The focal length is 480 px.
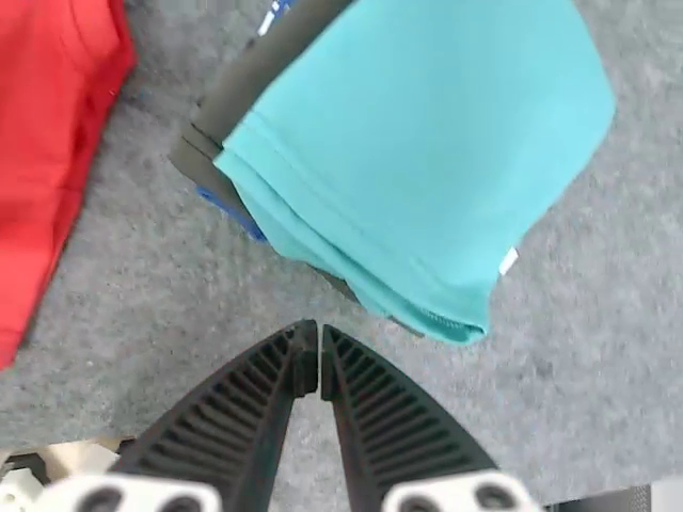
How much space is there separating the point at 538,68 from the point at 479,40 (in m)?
0.030

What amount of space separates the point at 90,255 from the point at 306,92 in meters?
0.147

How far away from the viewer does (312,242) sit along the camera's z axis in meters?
0.200

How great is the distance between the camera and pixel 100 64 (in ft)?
0.752

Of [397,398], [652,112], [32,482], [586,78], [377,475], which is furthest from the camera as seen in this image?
[652,112]

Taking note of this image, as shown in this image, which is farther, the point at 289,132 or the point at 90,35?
the point at 90,35

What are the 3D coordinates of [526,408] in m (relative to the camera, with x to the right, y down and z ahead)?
(0.119, 0.104, 0.330)

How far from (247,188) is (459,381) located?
20.0 cm

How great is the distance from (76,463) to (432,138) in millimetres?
252

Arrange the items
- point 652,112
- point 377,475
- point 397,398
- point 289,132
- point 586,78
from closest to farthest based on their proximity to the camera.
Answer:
1. point 377,475
2. point 397,398
3. point 289,132
4. point 586,78
5. point 652,112

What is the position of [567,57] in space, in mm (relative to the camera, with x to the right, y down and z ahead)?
(94, -87, 211)

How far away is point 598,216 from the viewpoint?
32.9cm

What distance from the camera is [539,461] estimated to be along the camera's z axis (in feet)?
1.107

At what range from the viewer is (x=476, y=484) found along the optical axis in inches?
3.00

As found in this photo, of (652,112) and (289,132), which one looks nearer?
(289,132)

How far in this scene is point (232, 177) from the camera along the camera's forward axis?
189 mm

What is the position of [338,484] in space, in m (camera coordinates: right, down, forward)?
(-0.008, 0.142, 0.300)

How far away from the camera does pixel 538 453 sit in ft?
1.104

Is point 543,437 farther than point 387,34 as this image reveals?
Yes

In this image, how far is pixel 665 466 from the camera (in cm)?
36.8

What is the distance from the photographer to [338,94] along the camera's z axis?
0.194 metres

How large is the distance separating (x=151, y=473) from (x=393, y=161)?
152 millimetres

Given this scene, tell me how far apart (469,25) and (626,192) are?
201 millimetres
